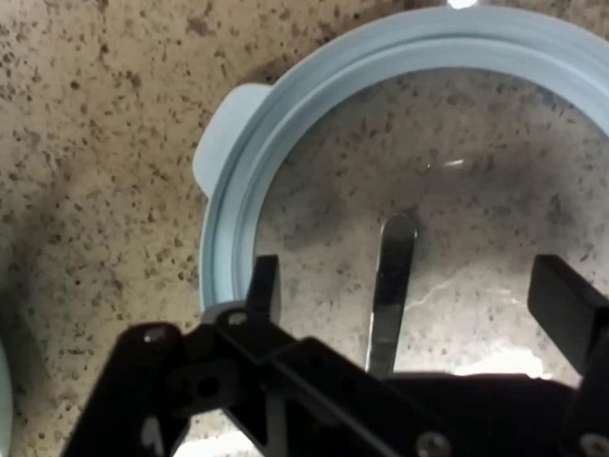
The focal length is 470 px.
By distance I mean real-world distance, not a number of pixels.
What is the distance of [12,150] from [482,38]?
0.193m

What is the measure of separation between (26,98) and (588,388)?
0.721ft

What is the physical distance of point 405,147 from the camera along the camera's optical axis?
0.180m

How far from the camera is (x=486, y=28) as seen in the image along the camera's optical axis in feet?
0.532

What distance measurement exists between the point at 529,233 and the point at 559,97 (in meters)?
0.052

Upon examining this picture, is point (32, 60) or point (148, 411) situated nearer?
point (148, 411)

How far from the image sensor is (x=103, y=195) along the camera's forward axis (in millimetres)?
197

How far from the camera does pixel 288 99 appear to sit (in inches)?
6.84

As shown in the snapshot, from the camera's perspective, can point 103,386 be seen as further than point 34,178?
No

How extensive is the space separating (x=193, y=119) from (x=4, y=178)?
0.282ft

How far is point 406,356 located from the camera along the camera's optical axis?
0.185m

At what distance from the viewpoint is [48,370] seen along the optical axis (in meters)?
0.205

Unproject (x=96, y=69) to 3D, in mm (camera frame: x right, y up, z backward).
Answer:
(-85, 65, -194)

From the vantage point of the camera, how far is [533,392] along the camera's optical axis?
9.1cm

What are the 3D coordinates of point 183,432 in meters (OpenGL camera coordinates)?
(-0.029, -0.049, -0.112)

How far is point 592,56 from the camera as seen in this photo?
0.514 feet

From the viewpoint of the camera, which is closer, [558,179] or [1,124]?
[558,179]

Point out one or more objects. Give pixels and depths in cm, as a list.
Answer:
- pale blue lid (458, 51): 16.7 cm
- spoon (392, 292): 18.4 cm
